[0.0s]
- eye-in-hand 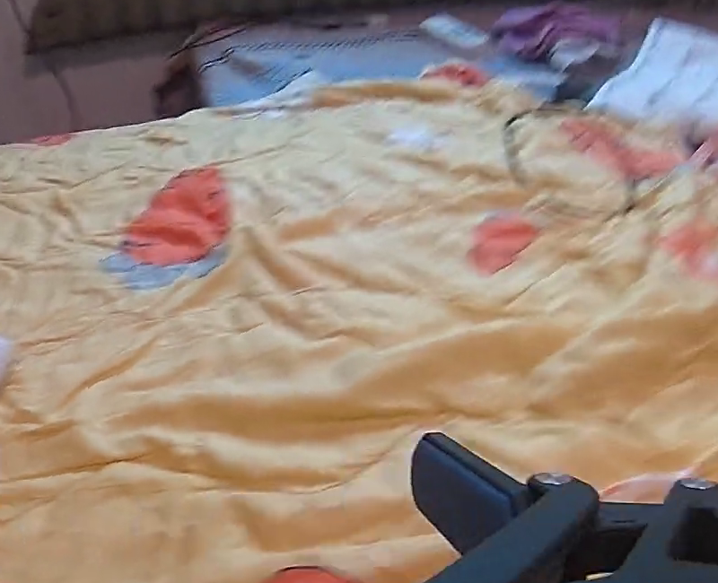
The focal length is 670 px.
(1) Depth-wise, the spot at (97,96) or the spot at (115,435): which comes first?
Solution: The spot at (115,435).
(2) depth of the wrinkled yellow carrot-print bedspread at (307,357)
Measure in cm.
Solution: 36.0 centimeters.
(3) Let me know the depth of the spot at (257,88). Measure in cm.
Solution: 97.0 centimeters.
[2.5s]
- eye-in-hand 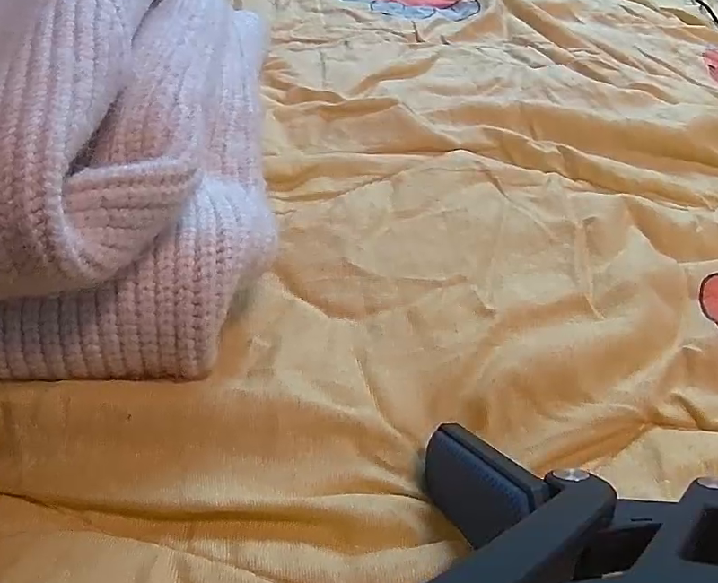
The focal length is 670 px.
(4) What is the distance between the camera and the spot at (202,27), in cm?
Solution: 18.2 centimeters.
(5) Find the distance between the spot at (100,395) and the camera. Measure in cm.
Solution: 13.7 centimeters.
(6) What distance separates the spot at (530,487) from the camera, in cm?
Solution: 9.8 centimeters.
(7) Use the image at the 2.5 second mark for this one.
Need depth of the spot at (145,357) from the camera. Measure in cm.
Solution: 13.9 centimeters.
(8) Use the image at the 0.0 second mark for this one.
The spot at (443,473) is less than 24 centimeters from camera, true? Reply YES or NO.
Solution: YES.
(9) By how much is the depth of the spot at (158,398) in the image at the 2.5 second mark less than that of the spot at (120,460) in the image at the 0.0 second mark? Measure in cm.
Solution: 15.9 centimeters.
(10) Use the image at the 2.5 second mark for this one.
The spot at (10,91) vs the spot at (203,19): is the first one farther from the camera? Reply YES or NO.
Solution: NO.
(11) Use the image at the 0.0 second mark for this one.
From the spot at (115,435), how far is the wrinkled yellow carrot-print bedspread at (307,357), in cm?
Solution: 11.0 centimeters.
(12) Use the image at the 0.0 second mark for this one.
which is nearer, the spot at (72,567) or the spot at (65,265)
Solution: The spot at (72,567).
